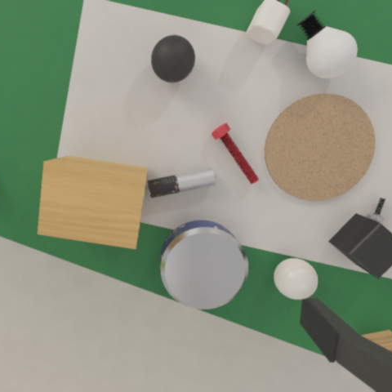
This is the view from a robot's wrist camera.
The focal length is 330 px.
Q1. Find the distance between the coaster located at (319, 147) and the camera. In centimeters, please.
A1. 34.4 centimeters

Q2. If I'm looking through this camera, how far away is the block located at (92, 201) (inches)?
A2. 10.1 inches

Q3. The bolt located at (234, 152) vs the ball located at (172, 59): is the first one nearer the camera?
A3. no

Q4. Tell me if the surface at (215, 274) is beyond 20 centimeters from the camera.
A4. yes

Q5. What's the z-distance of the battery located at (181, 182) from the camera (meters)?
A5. 0.318 meters

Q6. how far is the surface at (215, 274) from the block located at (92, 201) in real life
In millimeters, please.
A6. 141 millimeters

